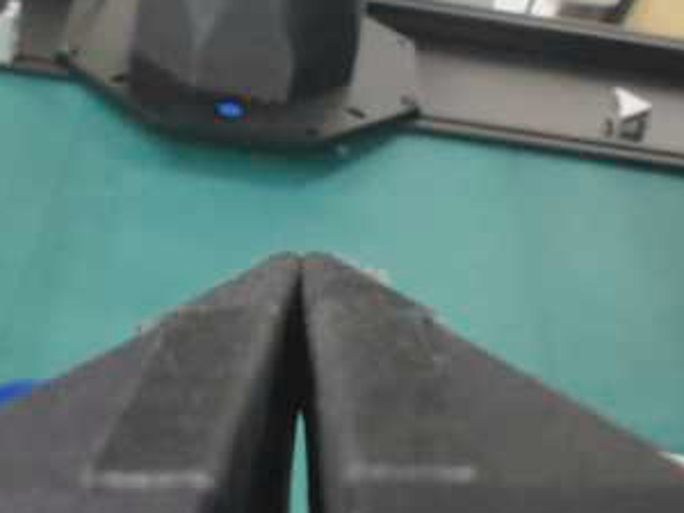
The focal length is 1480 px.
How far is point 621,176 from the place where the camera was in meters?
0.863

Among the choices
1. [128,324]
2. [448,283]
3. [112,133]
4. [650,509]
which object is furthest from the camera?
[112,133]

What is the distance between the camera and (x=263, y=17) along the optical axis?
76.8 centimetres

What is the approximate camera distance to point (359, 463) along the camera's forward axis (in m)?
0.093

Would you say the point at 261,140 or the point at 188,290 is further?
the point at 261,140

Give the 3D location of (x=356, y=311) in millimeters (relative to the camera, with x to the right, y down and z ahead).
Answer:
(1, 5, 132)

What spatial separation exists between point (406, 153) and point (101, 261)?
0.220 metres

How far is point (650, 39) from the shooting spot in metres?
0.989

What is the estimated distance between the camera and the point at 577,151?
86.5 centimetres

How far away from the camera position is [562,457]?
94 millimetres

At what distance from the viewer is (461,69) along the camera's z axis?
93.5cm

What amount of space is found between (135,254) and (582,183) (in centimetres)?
28.3

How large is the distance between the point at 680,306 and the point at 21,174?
33.7 cm

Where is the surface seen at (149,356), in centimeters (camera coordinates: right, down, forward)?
(-1.5, 0.8, 11.7)

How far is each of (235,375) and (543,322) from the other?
60.6 cm

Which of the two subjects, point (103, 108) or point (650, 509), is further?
point (103, 108)

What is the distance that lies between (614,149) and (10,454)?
2.628 feet

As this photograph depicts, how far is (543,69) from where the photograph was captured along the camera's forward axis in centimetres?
95.9

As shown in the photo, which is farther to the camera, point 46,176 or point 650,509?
point 46,176

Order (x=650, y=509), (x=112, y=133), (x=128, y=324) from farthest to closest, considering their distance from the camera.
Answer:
1. (x=112, y=133)
2. (x=128, y=324)
3. (x=650, y=509)

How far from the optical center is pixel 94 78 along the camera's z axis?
2.603 ft

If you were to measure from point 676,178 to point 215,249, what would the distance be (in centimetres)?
30.8

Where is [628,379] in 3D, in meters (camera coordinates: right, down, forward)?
(0.132, 0.057, 0.682)
